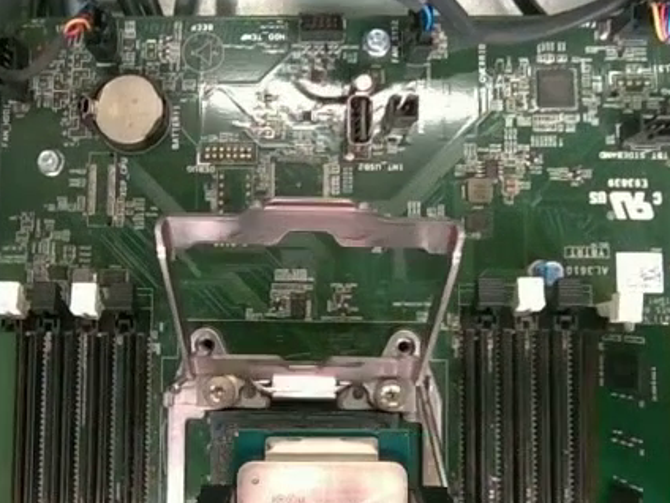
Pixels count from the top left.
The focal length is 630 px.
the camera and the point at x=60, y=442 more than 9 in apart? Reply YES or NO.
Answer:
NO
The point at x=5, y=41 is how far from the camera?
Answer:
roughly 17.0 cm
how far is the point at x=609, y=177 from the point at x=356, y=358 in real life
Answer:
roughly 8.9 cm
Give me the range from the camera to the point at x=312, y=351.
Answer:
roughly 17.6 cm
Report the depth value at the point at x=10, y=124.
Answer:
roughly 17.7 cm
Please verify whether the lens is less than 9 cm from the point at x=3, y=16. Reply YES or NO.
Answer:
NO
